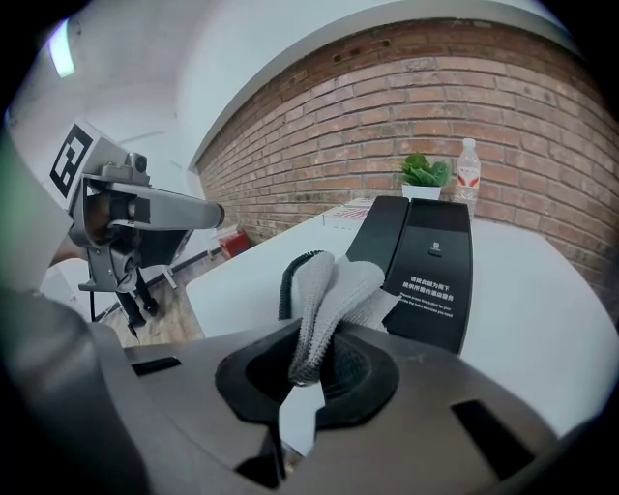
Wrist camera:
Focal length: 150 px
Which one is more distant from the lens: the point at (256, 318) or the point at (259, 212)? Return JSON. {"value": "point at (259, 212)"}
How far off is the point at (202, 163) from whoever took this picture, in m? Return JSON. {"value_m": 1.498}
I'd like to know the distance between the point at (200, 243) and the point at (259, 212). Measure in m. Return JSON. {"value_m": 1.784}
